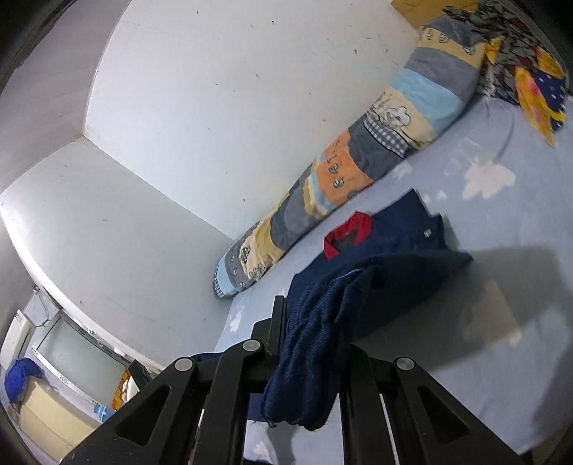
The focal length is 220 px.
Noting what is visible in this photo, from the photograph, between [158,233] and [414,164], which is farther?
[158,233]

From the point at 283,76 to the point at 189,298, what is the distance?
53.47 inches

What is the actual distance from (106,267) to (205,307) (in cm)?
64.6

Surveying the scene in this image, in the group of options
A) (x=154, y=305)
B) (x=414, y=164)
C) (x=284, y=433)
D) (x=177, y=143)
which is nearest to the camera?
(x=284, y=433)

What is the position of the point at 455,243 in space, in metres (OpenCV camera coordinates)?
(0.269, -0.003, 0.288)

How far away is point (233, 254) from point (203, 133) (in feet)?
2.614

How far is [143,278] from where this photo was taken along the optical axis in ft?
3.427

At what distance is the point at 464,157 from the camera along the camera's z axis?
1.157ft

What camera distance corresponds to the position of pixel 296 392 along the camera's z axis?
6.4 centimetres

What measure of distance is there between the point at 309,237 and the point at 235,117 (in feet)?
2.823

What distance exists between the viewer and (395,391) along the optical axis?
0.058 meters

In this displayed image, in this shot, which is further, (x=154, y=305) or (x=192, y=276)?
(x=192, y=276)

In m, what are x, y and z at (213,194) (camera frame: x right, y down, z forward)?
(-0.549, -0.359, 1.479)

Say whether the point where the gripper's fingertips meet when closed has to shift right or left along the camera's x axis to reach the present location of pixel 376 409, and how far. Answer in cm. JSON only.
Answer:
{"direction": "right", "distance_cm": 2.4}

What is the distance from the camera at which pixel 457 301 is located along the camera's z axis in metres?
0.237

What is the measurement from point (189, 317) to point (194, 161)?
3.279 feet

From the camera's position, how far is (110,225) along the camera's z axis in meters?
1.017

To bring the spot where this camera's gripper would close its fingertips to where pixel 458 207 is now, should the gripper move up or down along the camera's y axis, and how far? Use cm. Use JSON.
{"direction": "up", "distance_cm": 10.5}

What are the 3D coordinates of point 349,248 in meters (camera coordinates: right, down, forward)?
(0.153, 0.009, 0.559)

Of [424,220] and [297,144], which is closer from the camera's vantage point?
[424,220]

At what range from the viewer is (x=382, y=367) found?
0.229ft

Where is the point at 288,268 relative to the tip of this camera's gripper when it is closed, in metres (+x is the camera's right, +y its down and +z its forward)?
(-0.008, 0.055, 0.730)

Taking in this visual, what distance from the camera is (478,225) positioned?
0.256m

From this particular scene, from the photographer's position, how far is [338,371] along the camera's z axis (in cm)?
7.0

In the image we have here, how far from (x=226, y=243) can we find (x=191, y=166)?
24.13 inches

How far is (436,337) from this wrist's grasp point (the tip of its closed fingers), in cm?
24.5

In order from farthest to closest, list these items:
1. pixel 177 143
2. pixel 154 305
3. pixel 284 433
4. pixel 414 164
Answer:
pixel 177 143 → pixel 154 305 → pixel 414 164 → pixel 284 433
